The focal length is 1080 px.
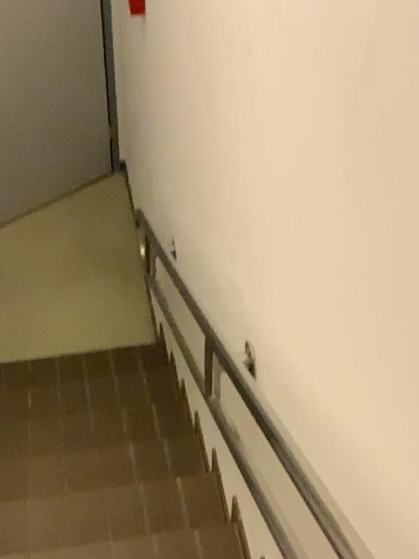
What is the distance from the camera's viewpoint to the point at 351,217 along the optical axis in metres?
1.37

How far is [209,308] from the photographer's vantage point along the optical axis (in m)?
2.78

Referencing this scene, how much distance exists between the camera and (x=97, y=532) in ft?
9.09

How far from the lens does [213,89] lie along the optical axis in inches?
89.4

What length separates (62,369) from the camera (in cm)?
406

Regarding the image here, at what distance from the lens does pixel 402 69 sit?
112 cm

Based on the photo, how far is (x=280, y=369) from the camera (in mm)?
1927

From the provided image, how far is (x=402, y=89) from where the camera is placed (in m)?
1.13

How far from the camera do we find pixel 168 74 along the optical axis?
9.87 ft

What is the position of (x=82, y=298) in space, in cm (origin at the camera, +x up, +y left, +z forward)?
(-8, 53, 450)
